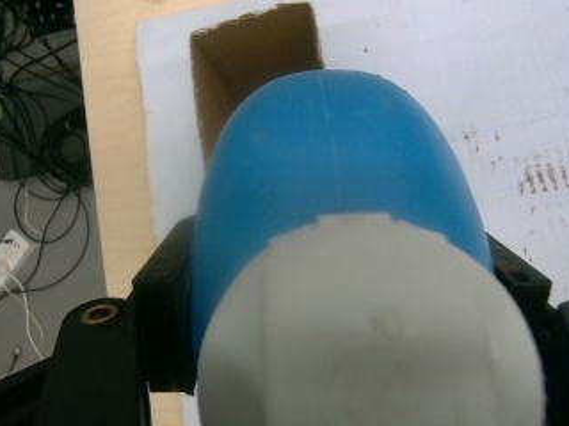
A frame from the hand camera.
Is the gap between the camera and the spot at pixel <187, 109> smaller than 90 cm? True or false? true
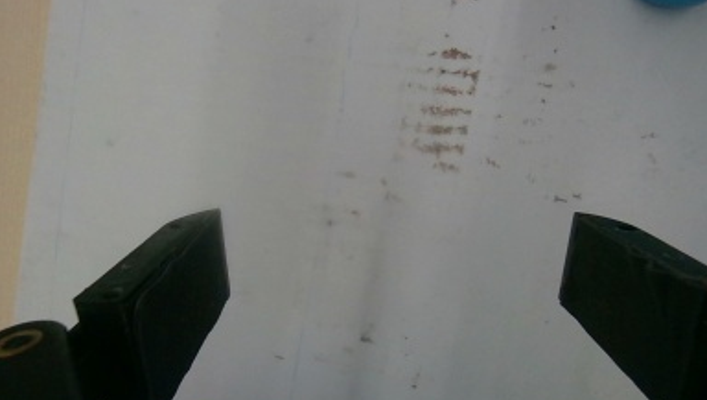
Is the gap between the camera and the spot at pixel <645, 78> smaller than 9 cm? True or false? false
